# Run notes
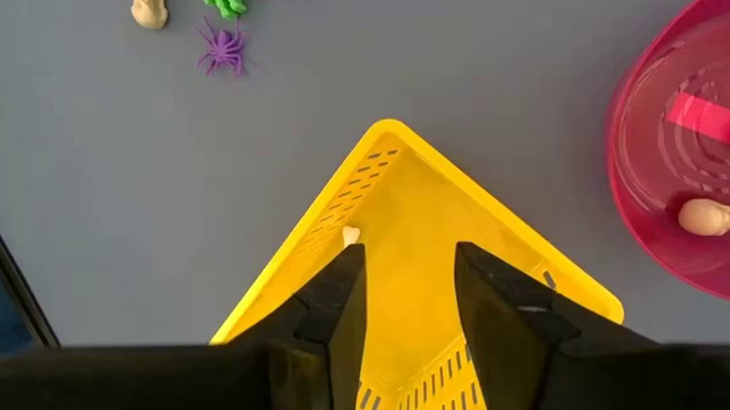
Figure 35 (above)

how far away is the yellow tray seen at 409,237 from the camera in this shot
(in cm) 21.0
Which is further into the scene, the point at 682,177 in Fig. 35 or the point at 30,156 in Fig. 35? point at 30,156 in Fig. 35
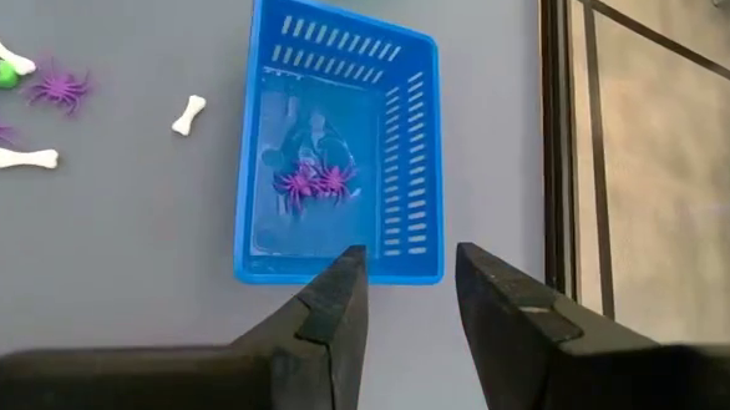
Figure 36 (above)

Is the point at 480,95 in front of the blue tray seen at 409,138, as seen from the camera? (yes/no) no
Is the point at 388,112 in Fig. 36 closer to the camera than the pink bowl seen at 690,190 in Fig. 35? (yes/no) no
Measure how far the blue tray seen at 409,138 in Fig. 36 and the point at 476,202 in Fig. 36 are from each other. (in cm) 9.0
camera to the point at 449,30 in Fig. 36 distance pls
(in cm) 33.6
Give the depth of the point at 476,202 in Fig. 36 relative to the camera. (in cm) 31.6
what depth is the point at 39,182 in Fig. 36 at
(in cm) 20.2
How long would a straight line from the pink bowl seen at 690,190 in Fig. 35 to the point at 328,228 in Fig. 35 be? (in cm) 15.8
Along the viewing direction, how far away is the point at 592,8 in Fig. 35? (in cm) 16.4
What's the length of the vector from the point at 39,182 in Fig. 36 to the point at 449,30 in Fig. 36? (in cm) 30.0
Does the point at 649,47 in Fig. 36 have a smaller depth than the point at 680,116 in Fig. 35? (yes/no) no
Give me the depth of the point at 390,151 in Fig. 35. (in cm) 17.6
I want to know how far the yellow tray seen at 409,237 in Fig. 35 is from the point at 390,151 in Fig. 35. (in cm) 5.4
